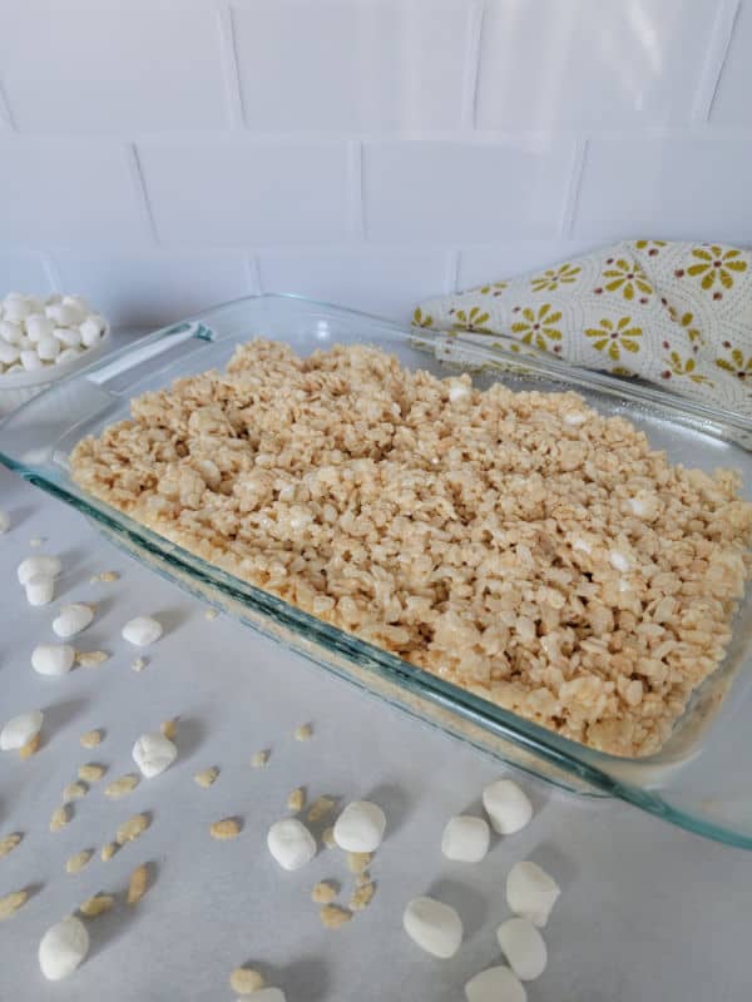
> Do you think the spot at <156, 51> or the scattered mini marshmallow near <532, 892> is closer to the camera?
scattered mini marshmallow near <532, 892>
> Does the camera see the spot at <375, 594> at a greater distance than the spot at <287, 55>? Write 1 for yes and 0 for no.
0
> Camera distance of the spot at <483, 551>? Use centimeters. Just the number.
25.0
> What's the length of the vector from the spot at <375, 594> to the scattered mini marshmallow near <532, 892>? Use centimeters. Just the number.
7.2
